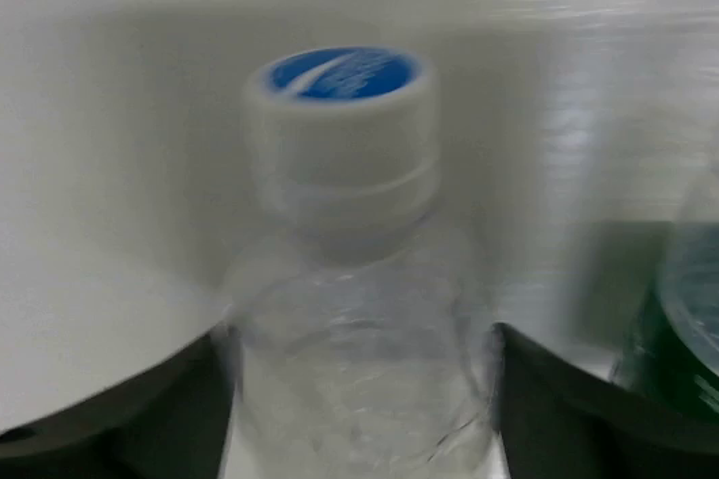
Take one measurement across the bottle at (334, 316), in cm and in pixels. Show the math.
Actual size ~ 6.9 cm
Opposite edges: (235, 327), (480, 302)
Size in the image = sqrt((480 - 235)**2 + (327 - 302)**2) = 246 px
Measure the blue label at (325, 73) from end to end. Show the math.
Actual size ~ 3.1 cm
Opposite edges: (269, 73), (415, 73)
Size in the image = 415 - 269 = 146 px
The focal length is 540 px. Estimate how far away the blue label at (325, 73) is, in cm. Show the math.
Distance = focal length * actual size / size in the image = 540 * 3.1 / 146 = 11.5 cm
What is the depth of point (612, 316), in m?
0.155
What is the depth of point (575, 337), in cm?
16.2
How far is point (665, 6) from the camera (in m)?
0.102
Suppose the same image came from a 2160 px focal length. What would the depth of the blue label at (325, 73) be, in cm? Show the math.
Distance = focal length * actual size / size in the image = 2160 * 3.1 / 146 = 45.9 cm
